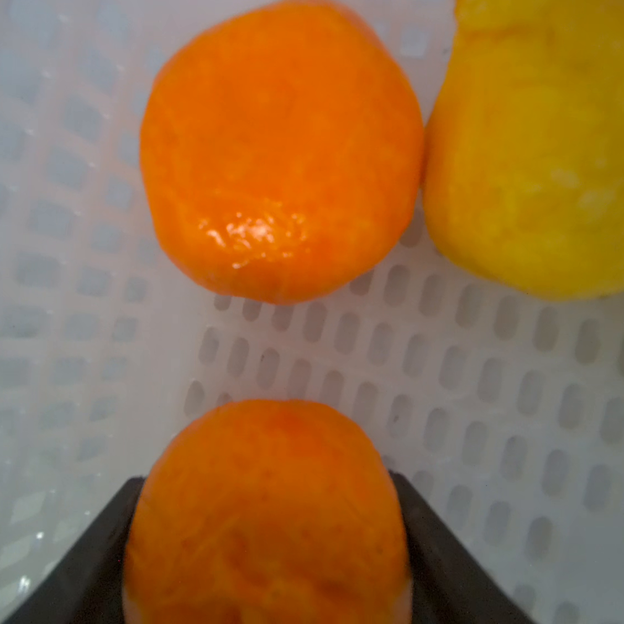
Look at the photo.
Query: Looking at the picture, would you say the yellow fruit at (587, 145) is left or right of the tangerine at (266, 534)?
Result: right
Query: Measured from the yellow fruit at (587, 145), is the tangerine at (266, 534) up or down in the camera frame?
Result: down
